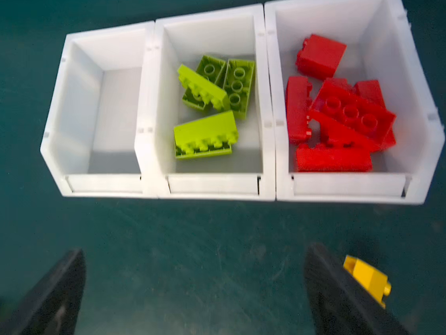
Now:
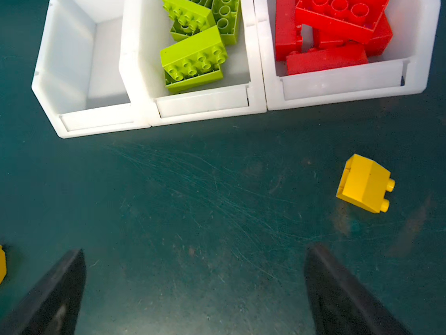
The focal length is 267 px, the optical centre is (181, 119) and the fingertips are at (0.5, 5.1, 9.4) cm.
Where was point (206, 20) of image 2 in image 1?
[221, 102]
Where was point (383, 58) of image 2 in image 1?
[386, 163]
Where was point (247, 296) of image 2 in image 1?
out of view
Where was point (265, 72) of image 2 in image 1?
[278, 169]
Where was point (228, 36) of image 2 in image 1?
[240, 114]
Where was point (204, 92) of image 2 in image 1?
[216, 175]
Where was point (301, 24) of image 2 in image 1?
[311, 117]
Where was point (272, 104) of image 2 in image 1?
[281, 196]
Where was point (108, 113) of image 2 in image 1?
[116, 180]
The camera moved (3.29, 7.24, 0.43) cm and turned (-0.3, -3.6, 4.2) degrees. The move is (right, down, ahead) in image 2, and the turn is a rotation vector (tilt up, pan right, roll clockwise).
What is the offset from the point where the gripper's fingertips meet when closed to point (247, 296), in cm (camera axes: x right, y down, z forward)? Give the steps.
Same point in image 1: out of view, so can't triangulate
Estimated depth ~ 23.2 cm
Right of the camera ~ 5.7 cm
Down from the camera ~ 14.4 cm
Offset = (right, down, depth) - fingertips = (5.7, 14.4, 23.2) - (0.5, 5.1, 9.4) = (5.2, 9.3, 13.8) cm
Between the fingers? no
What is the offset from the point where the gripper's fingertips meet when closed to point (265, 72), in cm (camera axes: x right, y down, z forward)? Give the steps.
Same point in image 1: (278, 169)
Lens distortion: small, but non-square pixels can throw off triangulation
Estimated depth ~ 22.9 cm
Right of the camera ~ 7.2 cm
Down from the camera ~ -3.7 cm
Offset = (right, down, depth) - fingertips = (7.2, -3.7, 22.9) - (0.5, 5.1, 9.4) = (6.7, -8.8, 13.5) cm
Between the fingers? no
